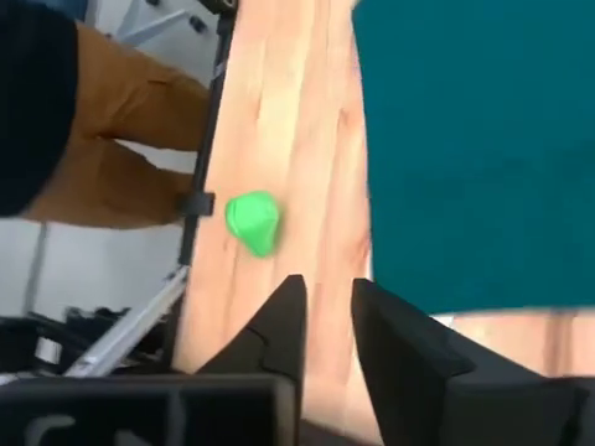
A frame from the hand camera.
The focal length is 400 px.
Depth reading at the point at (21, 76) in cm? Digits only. 53.1
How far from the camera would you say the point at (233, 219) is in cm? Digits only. 35.6
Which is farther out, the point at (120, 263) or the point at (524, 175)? point at (120, 263)
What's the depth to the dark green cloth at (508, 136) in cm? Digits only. 30.2
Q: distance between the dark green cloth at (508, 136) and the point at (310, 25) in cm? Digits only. 22.7
